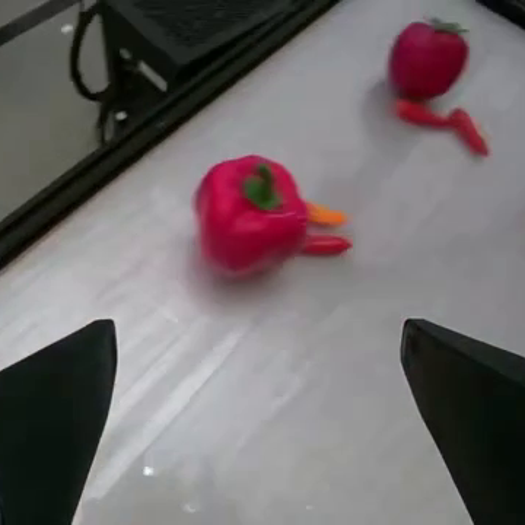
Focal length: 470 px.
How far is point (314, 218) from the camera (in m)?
0.372
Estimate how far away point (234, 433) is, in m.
0.303
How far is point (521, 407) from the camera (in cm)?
7.2
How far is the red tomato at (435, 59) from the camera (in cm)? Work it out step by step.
Real size ≈ 6.3 cm
Edge pixels: (390, 59), (465, 59)
Size in pixels = 465 - 390 = 75 px
Depth = focal length × real size / size in pixels = 470 × 6.3 / 75 = 39.5 cm
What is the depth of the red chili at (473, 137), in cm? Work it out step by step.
Real size ≈ 5.1 cm
Edge pixels: (454, 111), (486, 155)
Size in pixels = √((486 - 454)² + (155 - 111)²) = 54 px
Depth = focal length × real size / size in pixels = 470 × 5.1 / 54 = 44.4 cm
